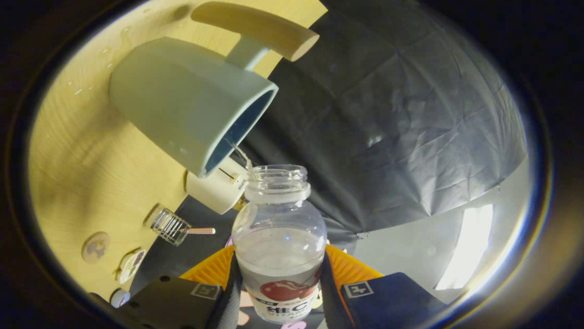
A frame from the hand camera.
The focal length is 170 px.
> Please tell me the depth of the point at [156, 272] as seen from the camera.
About 44.8 centimeters.
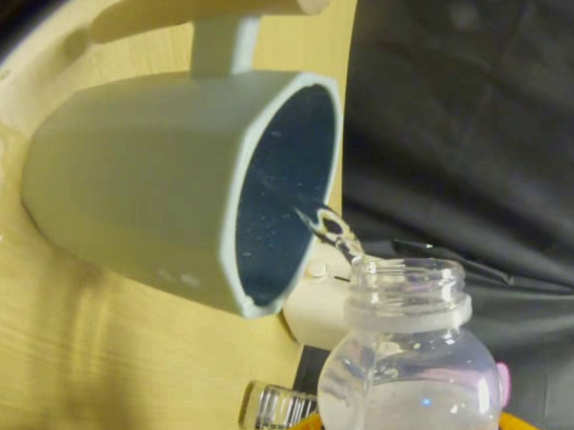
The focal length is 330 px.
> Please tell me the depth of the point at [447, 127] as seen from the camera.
About 73.2 centimeters.
